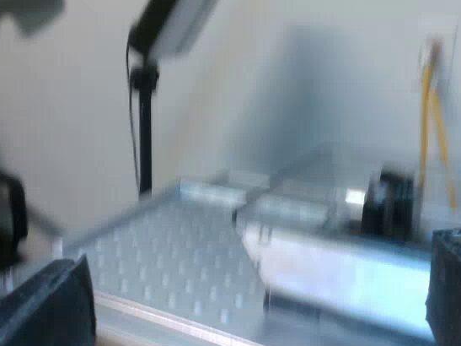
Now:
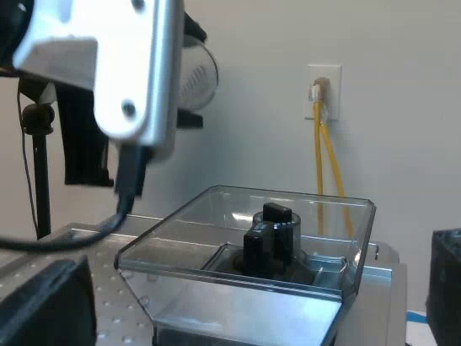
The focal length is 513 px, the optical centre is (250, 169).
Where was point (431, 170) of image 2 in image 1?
out of view
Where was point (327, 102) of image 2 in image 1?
[438, 68]
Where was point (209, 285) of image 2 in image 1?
[331, 247]
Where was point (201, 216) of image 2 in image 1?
[313, 178]
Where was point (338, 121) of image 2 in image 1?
[448, 90]
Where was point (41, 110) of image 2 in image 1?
[148, 72]
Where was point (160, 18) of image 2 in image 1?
out of view
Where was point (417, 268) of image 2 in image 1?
out of view
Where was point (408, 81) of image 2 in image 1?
out of view
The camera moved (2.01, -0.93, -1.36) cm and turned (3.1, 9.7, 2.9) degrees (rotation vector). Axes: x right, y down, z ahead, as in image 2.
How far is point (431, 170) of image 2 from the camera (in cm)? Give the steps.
Same point in image 1: out of view, so can't triangulate
Estimated depth ≈ 110.4 cm
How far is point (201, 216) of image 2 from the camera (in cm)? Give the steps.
Same point in image 1: (313, 178)
Lens distortion: small
With the camera's turn undone = (313, 178) rotated by (-3.1, -9.7, -2.9) degrees = (227, 205)
Shift in x = 227 − 201 = 26 px
Pixels from centre = 227 − 250 = -23 px
Depth = (focal length × move right − pixels from centre × move ahead) / shift = (513 × 2.01 − (-23) × (-1.36)) / 26 = (1031.13 − 31.28) / 26 = 999.85 / 26 = 38.5 cm
